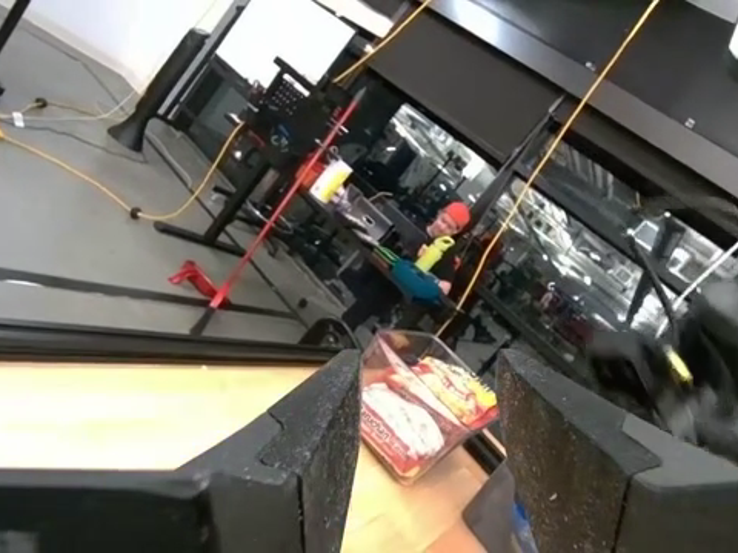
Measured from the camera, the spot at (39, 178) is 2.31 m away.
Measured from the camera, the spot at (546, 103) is 3.37 m away.
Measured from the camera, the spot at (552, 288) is 3.34 m away.
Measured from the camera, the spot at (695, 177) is 3.08 m away.
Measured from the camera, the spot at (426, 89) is 3.55 m away.
